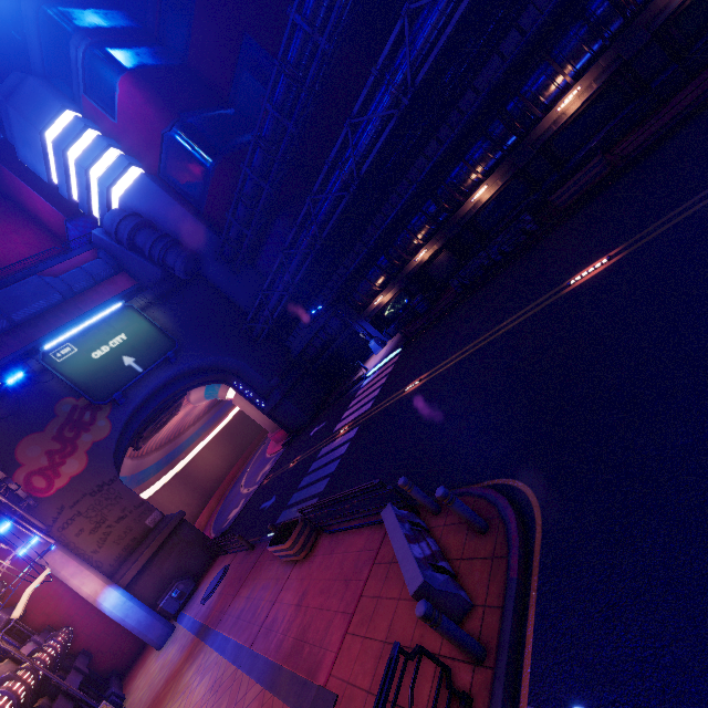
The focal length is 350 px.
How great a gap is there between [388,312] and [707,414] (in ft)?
77.7

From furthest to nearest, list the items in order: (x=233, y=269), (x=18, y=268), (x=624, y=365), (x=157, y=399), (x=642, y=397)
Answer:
1. (x=18, y=268)
2. (x=233, y=269)
3. (x=157, y=399)
4. (x=624, y=365)
5. (x=642, y=397)

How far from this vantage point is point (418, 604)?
458cm

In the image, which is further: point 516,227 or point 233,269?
point 233,269

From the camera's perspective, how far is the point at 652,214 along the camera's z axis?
368 inches

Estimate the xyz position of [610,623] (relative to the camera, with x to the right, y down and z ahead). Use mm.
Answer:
(2840, 2987, 3926)

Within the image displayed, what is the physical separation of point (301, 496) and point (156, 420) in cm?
2098

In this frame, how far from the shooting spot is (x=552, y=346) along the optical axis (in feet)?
28.8

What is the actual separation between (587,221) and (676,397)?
9.80 m

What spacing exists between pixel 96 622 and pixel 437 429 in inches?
1029

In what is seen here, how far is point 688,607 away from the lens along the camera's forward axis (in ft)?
11.5

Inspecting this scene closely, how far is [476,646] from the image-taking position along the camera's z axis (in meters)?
4.57

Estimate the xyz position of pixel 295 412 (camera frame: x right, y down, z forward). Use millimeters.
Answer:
(-5522, 5522, 33656)

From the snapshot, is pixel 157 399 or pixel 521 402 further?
pixel 157 399

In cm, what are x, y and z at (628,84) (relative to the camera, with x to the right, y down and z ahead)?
(1149, -1126, 1480)

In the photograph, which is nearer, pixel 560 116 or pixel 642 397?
pixel 642 397

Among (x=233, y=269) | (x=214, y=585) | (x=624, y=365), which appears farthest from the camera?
(x=233, y=269)

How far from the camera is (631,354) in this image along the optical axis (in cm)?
646

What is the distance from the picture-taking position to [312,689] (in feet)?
22.3

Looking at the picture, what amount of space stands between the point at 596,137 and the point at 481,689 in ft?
67.2

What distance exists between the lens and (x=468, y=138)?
17.8 meters

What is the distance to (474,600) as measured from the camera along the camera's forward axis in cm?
530

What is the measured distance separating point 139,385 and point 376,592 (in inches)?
1058
